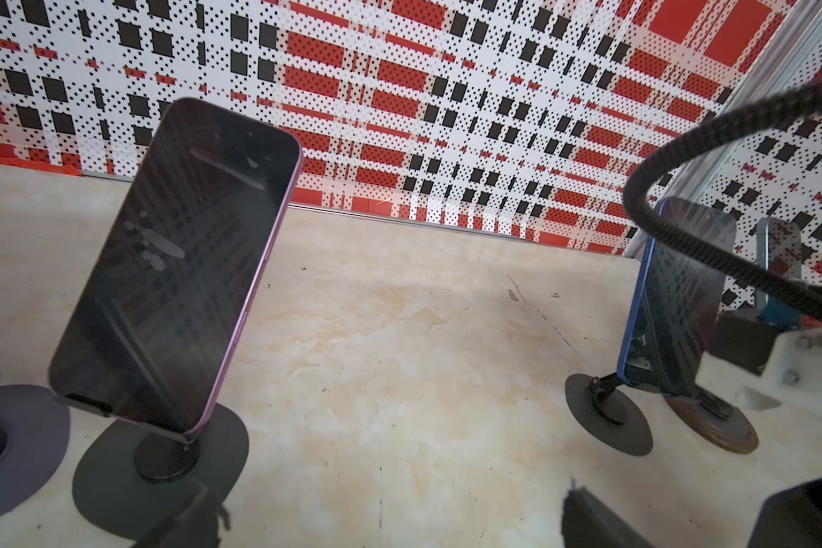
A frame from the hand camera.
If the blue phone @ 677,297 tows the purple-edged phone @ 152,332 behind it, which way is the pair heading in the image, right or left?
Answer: Right.
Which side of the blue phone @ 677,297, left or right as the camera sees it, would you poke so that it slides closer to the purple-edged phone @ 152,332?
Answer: Right.
